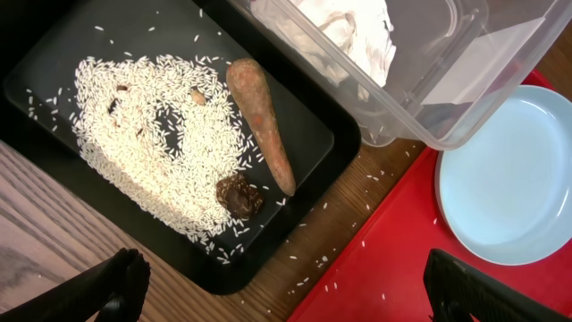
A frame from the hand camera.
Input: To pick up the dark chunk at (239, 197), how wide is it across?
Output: Around 0.028 m across.
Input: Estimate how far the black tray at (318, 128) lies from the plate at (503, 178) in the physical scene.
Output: Straight line: 0.212 m.
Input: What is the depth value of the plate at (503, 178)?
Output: It's about 0.310 m away.
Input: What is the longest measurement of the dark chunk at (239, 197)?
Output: close to 0.042 m
